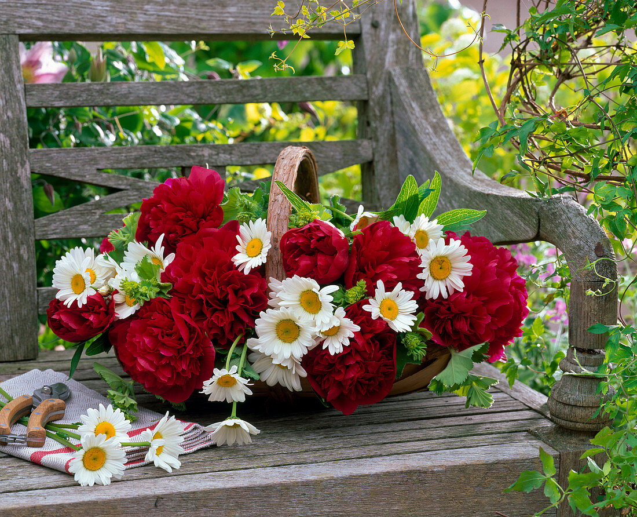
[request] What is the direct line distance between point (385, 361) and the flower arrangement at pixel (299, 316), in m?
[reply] 0.109 m
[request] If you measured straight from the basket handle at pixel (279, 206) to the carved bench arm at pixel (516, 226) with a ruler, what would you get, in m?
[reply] 0.329 m
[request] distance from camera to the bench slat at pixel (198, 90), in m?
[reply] 1.388 m
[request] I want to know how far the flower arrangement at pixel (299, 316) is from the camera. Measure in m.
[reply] 0.927 m
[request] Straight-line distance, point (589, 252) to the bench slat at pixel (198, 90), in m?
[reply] 0.695 m
